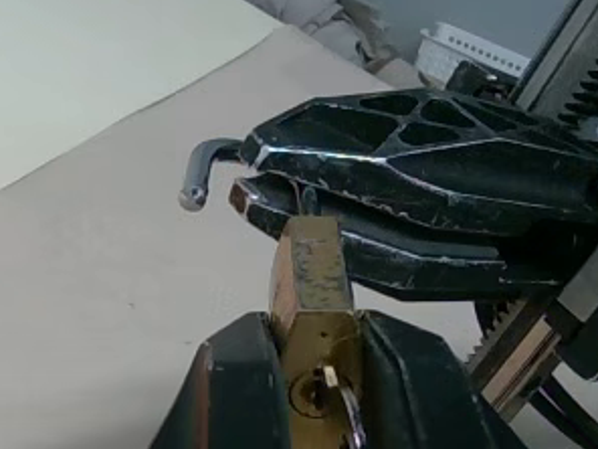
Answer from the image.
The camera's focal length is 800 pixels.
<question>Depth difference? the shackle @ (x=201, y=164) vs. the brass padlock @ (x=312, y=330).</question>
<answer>1.9 inches.</answer>
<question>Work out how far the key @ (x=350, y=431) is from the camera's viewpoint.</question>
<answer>3.5 inches.</answer>
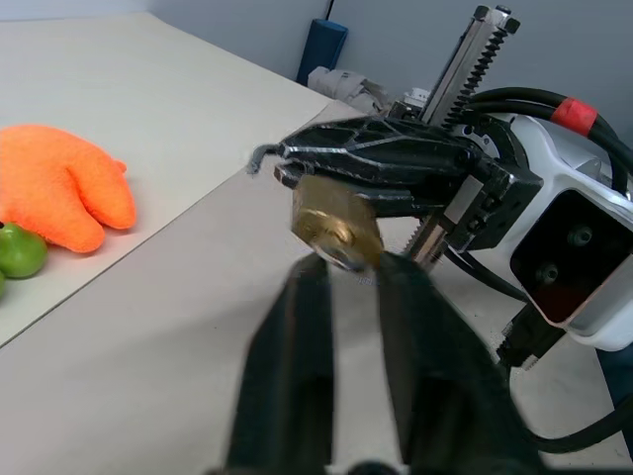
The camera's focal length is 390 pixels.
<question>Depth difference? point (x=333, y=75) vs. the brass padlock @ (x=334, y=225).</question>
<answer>46.7 inches.</answer>
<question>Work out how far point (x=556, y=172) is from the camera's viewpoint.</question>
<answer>5.5 inches.</answer>
